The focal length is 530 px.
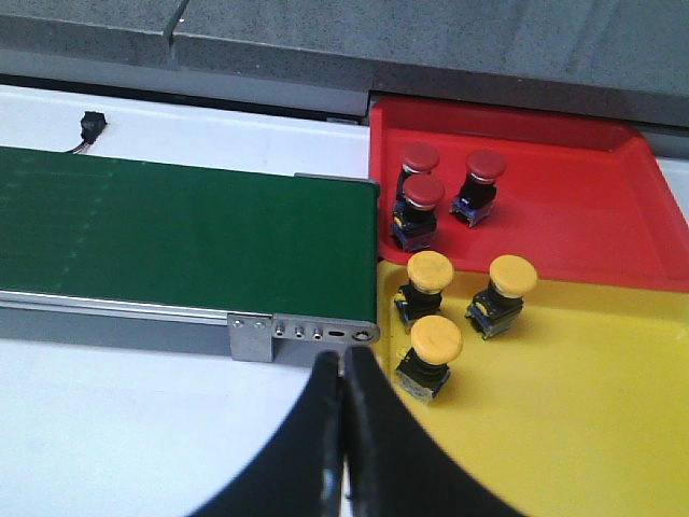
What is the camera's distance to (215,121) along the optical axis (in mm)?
633

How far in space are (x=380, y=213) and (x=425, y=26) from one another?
0.254m

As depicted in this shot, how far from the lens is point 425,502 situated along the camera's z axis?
0.204 ft

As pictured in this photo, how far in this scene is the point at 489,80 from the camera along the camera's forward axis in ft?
1.913

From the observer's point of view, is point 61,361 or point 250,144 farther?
point 250,144

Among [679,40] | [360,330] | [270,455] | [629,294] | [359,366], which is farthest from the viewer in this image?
[679,40]

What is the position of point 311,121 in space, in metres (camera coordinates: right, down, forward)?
(-0.036, -0.153, 0.649)

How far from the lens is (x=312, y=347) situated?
454mm

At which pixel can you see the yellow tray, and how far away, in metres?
[571,421], 0.428 metres

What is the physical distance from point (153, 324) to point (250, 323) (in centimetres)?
11.0

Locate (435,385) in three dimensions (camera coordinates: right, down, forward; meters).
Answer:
(0.073, 0.107, 0.411)

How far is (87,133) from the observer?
586 mm

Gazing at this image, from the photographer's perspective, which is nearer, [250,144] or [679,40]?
[250,144]

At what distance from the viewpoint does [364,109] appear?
643 mm

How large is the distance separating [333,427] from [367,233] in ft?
1.219

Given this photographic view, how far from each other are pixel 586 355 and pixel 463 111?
1.007ft

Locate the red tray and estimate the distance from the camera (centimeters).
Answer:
[571, 206], 59.1 centimeters

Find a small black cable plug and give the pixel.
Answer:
(92, 123)

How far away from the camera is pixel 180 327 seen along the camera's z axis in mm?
454

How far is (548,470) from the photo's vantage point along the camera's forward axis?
40.2cm
